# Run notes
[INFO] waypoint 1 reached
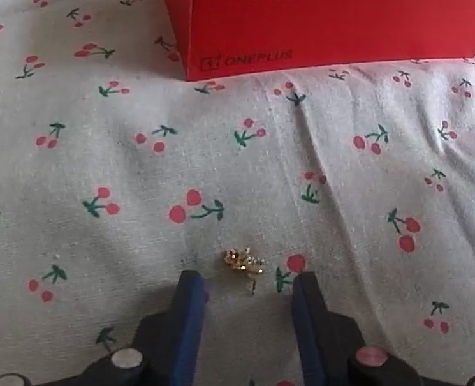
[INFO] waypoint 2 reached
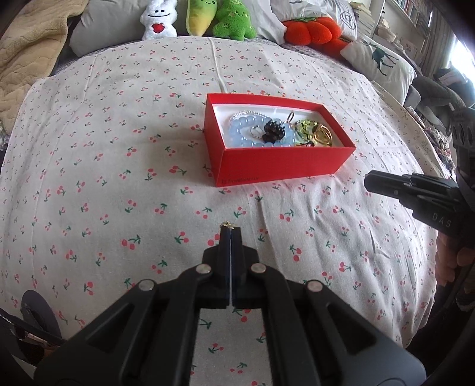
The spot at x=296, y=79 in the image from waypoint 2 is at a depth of 37 centimeters.
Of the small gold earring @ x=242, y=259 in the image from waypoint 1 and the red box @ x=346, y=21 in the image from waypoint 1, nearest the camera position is the small gold earring.
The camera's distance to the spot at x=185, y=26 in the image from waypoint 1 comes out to 14 centimeters.
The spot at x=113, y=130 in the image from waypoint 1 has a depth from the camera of 14 centimeters.
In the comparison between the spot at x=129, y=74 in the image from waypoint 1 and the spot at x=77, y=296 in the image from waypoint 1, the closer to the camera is the spot at x=77, y=296 in the image from waypoint 1.
